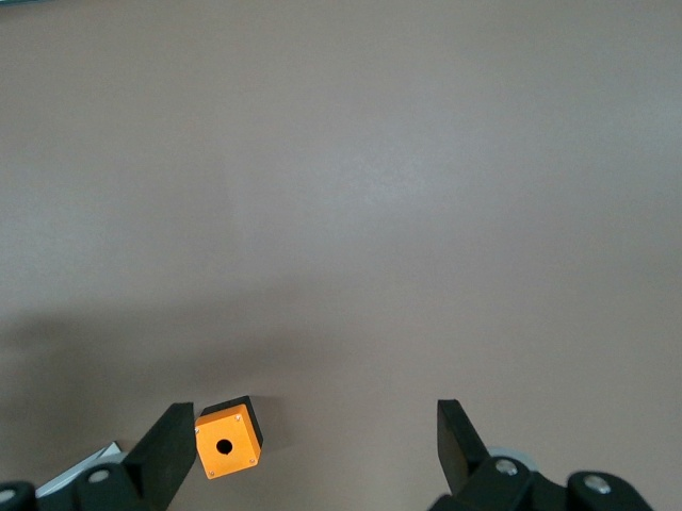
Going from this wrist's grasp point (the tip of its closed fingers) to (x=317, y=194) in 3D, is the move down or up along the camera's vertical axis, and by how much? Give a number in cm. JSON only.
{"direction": "up", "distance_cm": 15.1}

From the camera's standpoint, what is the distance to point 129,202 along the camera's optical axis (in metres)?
0.585

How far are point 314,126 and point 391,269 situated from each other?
0.235 meters

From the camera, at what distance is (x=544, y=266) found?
61.9cm

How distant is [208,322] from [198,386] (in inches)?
3.94

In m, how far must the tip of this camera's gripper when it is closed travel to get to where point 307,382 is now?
0.475

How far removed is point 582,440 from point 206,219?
2.204ft

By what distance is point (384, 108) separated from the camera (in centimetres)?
58.9

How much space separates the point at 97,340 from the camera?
0.599m

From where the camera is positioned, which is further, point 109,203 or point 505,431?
point 505,431

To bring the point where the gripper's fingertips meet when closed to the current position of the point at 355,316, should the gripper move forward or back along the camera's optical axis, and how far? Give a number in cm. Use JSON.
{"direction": "forward", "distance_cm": 45.0}

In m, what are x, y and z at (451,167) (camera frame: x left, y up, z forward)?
(-0.157, 0.131, 0.601)

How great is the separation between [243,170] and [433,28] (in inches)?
13.30

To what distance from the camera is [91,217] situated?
58.4 cm

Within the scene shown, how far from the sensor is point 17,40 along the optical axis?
558mm

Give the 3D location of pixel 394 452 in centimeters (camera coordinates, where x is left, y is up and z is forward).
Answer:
(-7.9, -30.3, 63.5)

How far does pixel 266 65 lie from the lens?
1.892 feet

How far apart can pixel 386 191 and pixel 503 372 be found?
1.084ft

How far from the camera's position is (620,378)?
2.099 ft

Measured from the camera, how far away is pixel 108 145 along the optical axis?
1.891 feet

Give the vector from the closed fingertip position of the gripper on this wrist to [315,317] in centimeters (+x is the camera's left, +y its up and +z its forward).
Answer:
(3.0, -3.0, 44.7)

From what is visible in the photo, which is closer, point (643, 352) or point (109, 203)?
point (109, 203)

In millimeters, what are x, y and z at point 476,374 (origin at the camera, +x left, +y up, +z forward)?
(-204, -179, 629)

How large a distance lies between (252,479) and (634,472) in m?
0.606

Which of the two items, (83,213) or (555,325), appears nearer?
(83,213)
